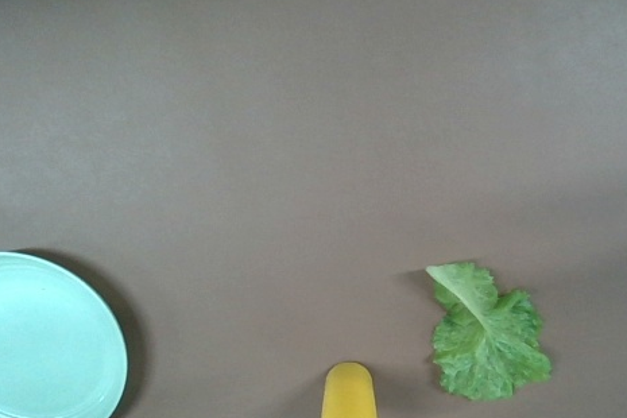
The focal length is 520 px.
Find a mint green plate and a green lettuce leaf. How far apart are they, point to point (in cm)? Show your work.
Mint green plate: at (38, 351), depth ≈ 50.2 cm
Green lettuce leaf: at (484, 340), depth ≈ 51.3 cm
Offset across the image ≈ 43.4 cm
Depth offset = 51.3 - 50.2 = 1.1 cm
Total distance = sqrt(offset across the image^2 + depth offset^2) = sqrt(43.4^2 + 1.1^2) = 43.4 cm
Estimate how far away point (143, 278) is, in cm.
49.7
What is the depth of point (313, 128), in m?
0.474
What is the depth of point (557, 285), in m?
0.522
